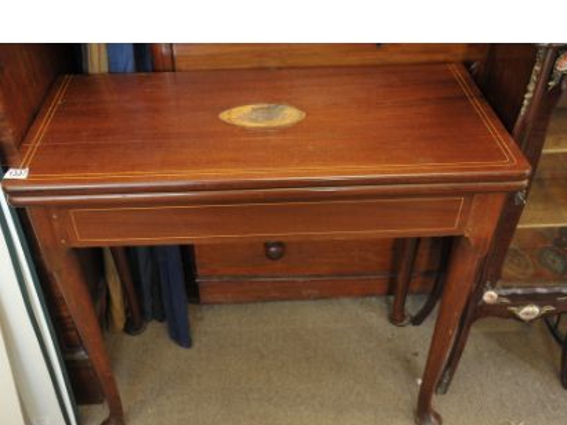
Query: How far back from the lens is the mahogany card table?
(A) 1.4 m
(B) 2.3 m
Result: A
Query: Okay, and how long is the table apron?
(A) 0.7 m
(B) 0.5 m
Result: A
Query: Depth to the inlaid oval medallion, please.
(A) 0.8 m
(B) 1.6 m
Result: B
